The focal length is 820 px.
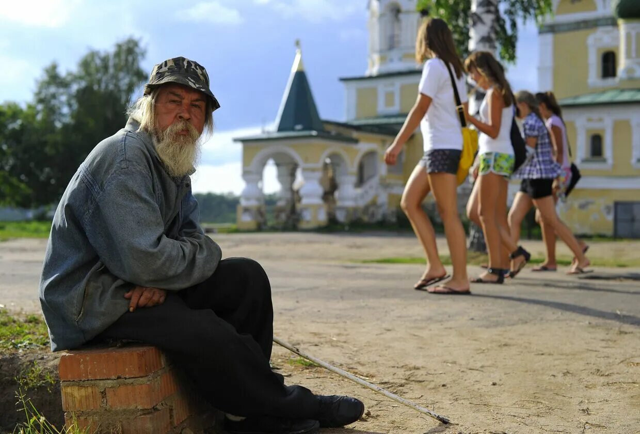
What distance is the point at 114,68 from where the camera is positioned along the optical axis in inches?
1989

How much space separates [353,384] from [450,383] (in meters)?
0.46

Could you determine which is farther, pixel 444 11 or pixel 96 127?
pixel 96 127

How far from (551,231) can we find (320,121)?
2143cm

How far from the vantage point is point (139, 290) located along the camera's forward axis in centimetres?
296

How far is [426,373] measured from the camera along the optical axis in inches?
160

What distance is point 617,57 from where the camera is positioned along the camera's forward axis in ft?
100

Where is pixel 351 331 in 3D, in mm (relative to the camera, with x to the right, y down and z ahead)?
(194, 711, 5090)

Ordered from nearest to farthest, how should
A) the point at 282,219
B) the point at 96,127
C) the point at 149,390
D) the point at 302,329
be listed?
the point at 149,390 < the point at 302,329 < the point at 282,219 < the point at 96,127

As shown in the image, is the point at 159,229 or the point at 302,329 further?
the point at 302,329

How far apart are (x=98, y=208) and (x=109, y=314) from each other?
1.25ft

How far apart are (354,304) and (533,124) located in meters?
3.85

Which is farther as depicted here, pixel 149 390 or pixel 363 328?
pixel 363 328

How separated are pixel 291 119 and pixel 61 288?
2717cm

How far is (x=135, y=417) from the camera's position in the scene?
2.87 meters

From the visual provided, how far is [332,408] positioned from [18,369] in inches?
68.9

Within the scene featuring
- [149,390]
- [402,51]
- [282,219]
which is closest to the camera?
[149,390]

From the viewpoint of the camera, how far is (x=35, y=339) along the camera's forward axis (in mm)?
4367

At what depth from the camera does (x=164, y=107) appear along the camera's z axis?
3258 millimetres

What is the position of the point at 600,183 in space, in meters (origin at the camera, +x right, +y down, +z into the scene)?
(9.88, -1.18, 28.88)

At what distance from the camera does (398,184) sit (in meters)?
33.3

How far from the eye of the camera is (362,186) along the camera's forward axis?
106 ft

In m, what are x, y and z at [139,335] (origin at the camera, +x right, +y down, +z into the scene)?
(-0.65, 0.42, 2.92)
